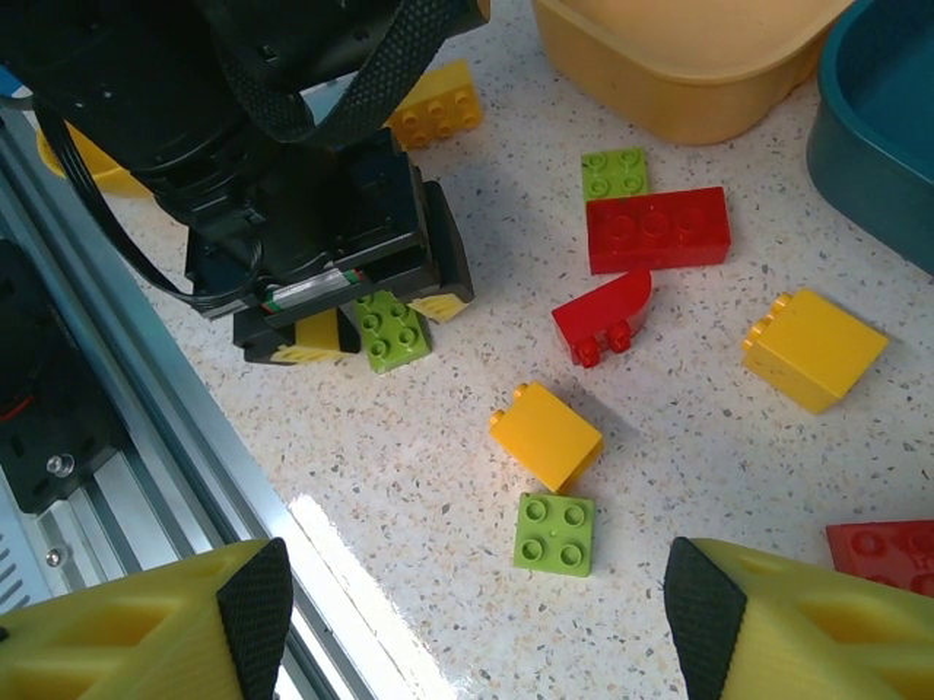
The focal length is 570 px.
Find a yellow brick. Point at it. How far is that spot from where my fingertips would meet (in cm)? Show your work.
Where the fingertips would meet: at (477, 567), depth ≈ 9.3 cm
Yellow brick: at (809, 349), depth ≈ 22.8 cm
Ahead = object depth − fingertip depth = 22.8 − 9.3 = 13.5 cm
Right of the fingertips ≈ 13.5 cm
Down from the fingertips ≈ -3.7 cm
Straight-line distance = √(ahead² + right² + down²) = √(13.5² + 13.5² + (-3.7)²) = 19.4 cm
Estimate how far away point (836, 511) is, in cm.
23.5
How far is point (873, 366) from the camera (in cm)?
24.9
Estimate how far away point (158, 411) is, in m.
0.336
